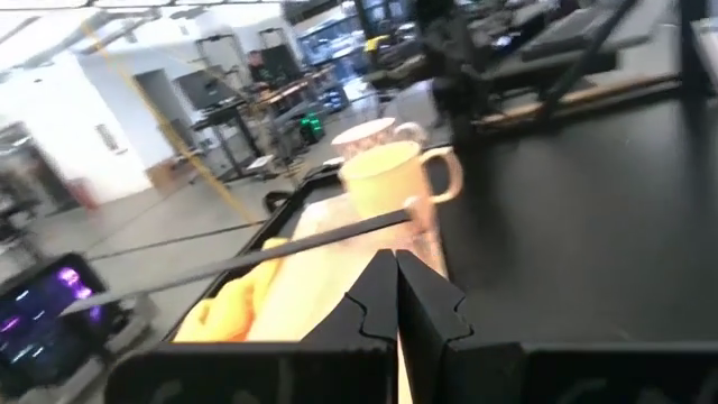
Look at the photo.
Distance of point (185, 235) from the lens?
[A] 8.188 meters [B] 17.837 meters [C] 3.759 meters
[C] 3.759 meters
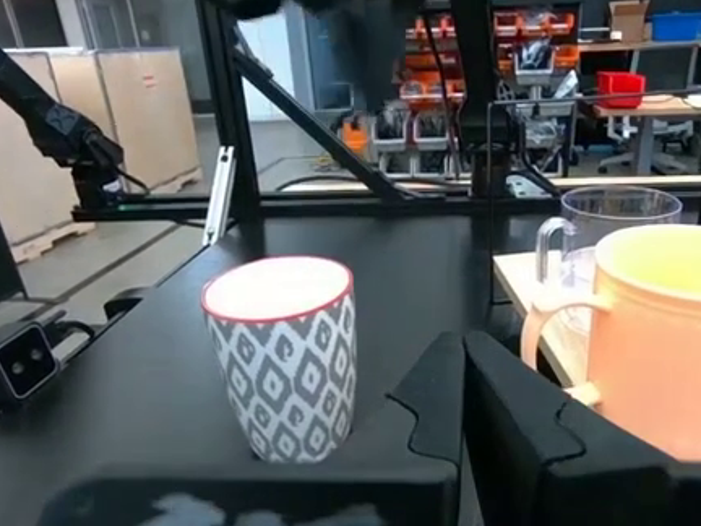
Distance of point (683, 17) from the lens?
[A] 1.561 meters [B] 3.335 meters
[B] 3.335 meters
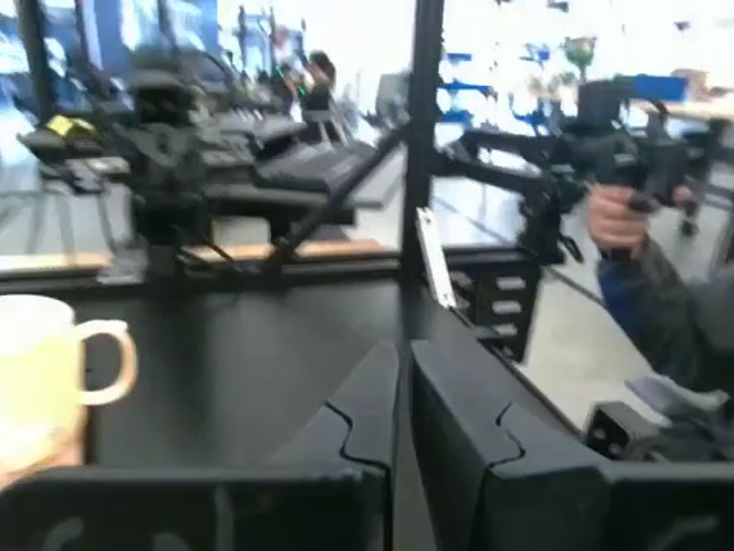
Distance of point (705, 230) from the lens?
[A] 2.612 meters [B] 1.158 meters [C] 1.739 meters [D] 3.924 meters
[D] 3.924 meters
